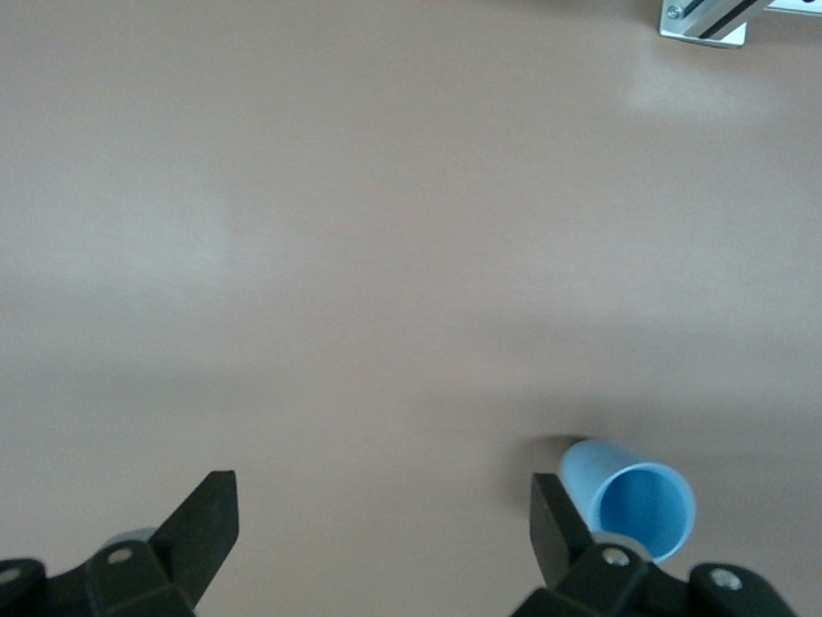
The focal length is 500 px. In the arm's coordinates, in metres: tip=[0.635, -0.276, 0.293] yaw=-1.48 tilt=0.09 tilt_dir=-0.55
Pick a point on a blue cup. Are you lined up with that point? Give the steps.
Blue cup: pixel (632, 499)
Spot straight below the gripper: (387, 378)
Error right in the picture ≈ 0.211 m
Error up in the picture ≈ -0.108 m
Picture right, in the arm's axes = (cos(yaw), sin(yaw)) = (cos(-1.48), sin(-1.48)) = (0.091, -0.996)
Picture up, in the arm's axes = (-sin(yaw), cos(yaw)) = (0.996, 0.091)
Move = error right × picture right + error up × picture up = 0.211 × (0.091, -0.996) + (-0.108) × (0.996, 0.091) = (-0.088, -0.220) m
Target = tip + move = (0.635, -0.276) + (-0.088, -0.220) = (0.547, -0.496) m
Distance to move = √((-0.088)² + (-0.220)²) = 0.237 m
Lined up (within 0.02 m)? 0.237 ≥ 0.02, so no
